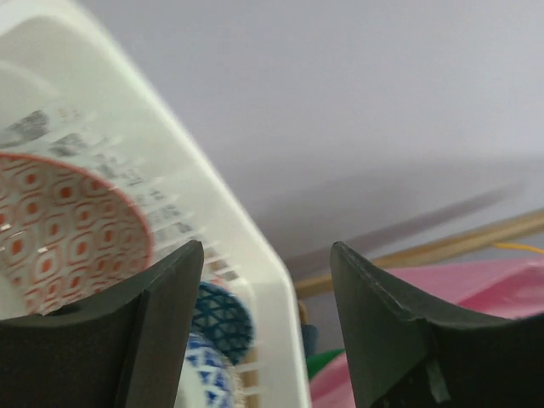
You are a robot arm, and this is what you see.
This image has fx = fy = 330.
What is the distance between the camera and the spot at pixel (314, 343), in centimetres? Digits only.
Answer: 64.4
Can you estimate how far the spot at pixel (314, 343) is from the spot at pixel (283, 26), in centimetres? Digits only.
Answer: 54.8
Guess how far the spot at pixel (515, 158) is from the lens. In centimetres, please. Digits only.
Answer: 55.2
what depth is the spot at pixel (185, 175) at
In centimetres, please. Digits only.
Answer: 24.9
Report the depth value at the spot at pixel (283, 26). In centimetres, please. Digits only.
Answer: 35.7
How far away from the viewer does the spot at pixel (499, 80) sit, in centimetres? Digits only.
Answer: 43.6
